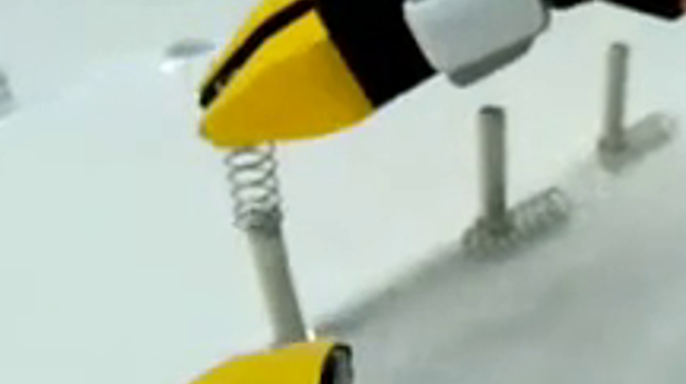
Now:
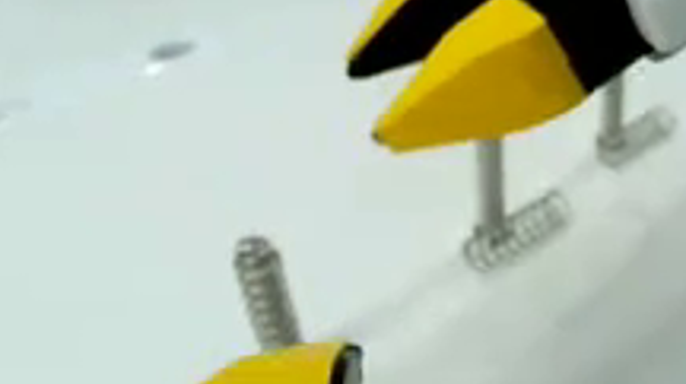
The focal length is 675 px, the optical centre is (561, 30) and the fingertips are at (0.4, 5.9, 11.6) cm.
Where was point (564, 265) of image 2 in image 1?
[563, 258]
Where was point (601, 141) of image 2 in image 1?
[603, 142]
